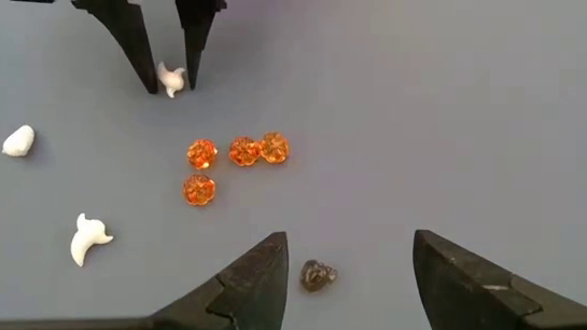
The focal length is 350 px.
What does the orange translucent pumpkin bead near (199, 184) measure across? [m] 0.022
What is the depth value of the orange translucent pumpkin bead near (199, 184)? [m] 0.255
